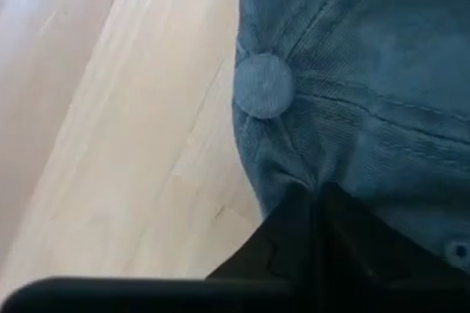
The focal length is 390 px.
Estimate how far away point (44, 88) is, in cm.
13.2
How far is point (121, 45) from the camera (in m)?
0.12
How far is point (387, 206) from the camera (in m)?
0.10
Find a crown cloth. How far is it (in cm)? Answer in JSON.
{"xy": [300, 180], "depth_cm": 10.7}
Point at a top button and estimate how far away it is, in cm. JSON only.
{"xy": [264, 85], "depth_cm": 10.8}
